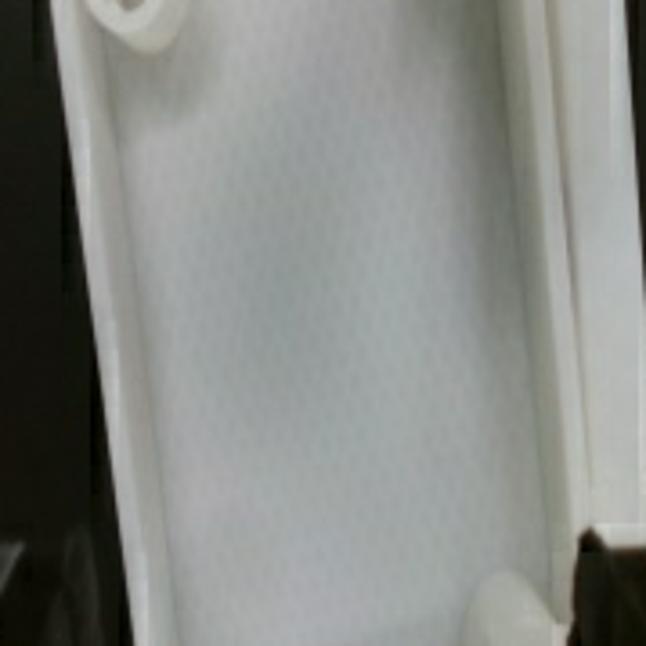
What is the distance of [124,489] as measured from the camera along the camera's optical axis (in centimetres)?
18.8

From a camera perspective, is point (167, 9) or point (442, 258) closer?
point (167, 9)

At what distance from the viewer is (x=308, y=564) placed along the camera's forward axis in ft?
0.713

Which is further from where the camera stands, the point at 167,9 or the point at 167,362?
the point at 167,362

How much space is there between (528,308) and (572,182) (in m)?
0.033

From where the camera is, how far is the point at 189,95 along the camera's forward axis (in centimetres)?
20.3

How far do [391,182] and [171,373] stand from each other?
0.091 m

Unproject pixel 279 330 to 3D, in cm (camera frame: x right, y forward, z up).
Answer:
(-1.6, 21.1, -0.2)

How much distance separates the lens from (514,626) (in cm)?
19.5

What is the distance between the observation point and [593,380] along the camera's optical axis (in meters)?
0.187

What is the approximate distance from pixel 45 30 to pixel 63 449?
8.8 centimetres

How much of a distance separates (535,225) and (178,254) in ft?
0.408

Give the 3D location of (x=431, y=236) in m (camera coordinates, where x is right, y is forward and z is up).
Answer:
(0.039, 0.209, 0.018)

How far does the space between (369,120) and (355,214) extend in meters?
0.020

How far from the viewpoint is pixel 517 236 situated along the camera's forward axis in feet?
0.684

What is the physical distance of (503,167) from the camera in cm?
20.7

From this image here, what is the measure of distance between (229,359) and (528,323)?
0.358 ft

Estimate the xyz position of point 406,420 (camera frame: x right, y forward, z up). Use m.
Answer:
(0.031, 0.214, -0.020)

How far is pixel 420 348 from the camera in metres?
0.212

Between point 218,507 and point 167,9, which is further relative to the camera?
point 218,507

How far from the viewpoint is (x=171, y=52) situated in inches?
7.95
